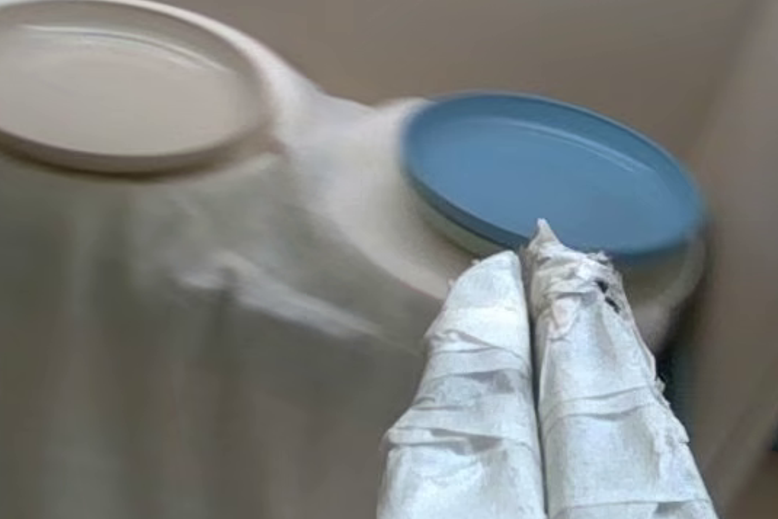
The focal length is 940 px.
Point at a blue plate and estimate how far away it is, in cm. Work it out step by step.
Position in the image: (514, 157)
Edges: (404, 152), (701, 201)
Apparent size = √((701 - 404)² + (201 - 152)²) = 301 px
Real size ≈ 19.1 cm
Distance = focal length × real size / apparent size = 940 × 19.1 / 301 = 59.6 cm
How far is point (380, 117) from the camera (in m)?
0.65
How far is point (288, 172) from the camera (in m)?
0.58
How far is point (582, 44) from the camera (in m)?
0.74
